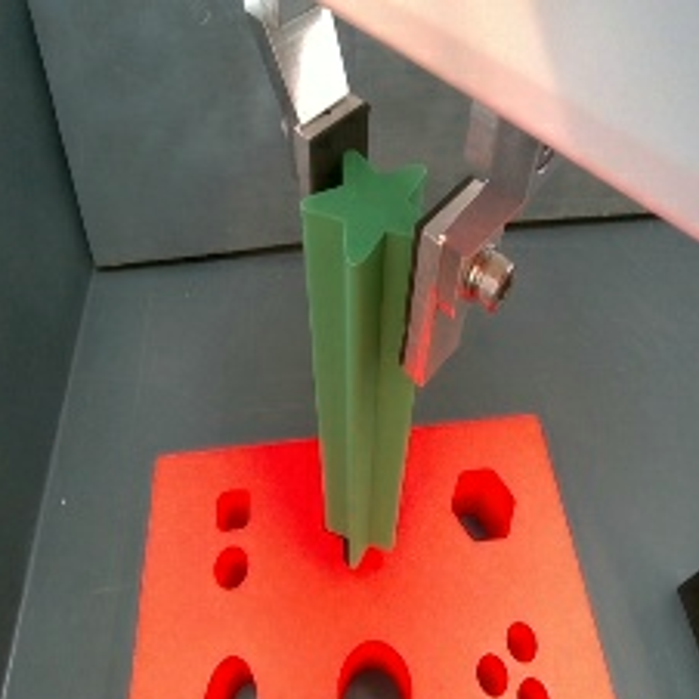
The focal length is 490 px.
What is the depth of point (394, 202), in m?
0.126
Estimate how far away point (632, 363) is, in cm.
37.0
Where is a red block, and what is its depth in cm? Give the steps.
Position in the image: (487, 632)
Endpoints: (140, 604), (586, 604)
Size in pixels = 586 - 140 = 446 px
Real size ≈ 22.8 cm
Distance from the camera = focal length × real size / size in pixels = 490 × 22.8 / 446 = 25.0 cm
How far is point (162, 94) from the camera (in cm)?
39.1
